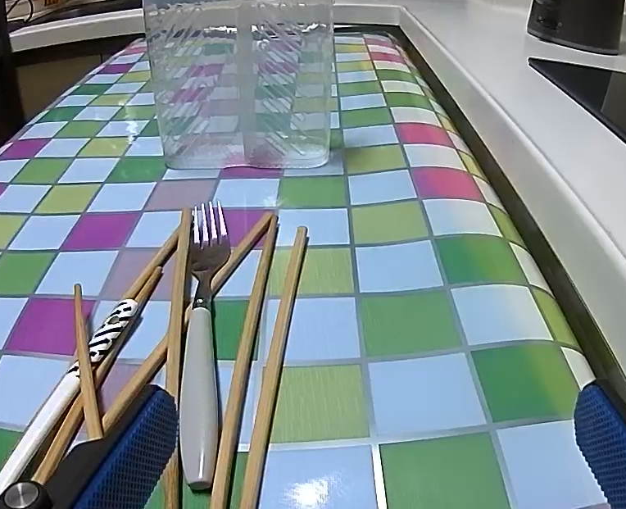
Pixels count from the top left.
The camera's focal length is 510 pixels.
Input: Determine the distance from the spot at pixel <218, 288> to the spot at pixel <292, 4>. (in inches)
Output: approx 8.2 inches
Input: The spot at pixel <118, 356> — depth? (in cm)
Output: It's 24.5 centimetres away.
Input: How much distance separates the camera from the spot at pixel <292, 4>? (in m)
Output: About 0.333 metres from the camera.
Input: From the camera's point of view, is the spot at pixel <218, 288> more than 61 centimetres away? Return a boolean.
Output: false
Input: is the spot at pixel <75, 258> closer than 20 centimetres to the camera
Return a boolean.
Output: false
